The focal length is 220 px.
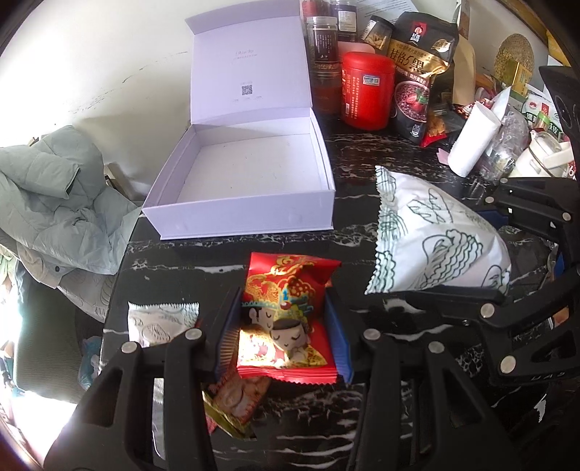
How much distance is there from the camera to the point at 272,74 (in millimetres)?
326

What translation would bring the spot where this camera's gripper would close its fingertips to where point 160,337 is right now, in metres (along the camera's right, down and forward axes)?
(-0.104, 0.054, 0.022)

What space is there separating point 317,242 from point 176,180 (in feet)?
0.75

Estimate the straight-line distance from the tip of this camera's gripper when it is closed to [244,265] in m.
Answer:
0.12

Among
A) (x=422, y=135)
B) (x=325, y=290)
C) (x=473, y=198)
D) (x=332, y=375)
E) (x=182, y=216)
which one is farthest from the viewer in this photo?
(x=422, y=135)

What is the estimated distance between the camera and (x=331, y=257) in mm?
234

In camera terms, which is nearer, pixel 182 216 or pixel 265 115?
pixel 182 216

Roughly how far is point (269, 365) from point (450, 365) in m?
0.08

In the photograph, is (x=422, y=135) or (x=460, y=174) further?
(x=422, y=135)

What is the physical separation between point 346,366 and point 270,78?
0.42 meters

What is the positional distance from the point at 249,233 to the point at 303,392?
182 mm

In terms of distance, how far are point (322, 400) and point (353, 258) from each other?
148 millimetres

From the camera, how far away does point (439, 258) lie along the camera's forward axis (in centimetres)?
7.6

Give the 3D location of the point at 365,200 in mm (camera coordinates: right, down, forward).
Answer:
(109, -41, 278)

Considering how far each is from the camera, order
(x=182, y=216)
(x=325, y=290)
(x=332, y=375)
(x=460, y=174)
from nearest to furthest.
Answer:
(x=332, y=375) → (x=325, y=290) → (x=182, y=216) → (x=460, y=174)

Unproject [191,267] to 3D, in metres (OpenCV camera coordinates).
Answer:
(-0.107, 0.041, 0.242)

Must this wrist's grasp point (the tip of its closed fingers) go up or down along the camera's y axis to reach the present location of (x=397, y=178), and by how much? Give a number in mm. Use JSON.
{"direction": "up", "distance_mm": 65}

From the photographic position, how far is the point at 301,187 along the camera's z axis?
0.981ft

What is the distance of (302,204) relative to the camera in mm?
223

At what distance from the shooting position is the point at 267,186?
30.5cm

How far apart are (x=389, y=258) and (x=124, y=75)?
2.546 feet

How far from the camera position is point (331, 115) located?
1.362ft

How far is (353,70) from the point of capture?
302 millimetres

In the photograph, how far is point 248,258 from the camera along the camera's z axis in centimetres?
24.3

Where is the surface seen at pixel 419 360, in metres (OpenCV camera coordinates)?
(0.051, 0.048, 0.062)

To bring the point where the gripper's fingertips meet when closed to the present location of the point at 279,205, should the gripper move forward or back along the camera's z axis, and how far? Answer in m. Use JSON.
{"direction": "forward", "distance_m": 0.094}
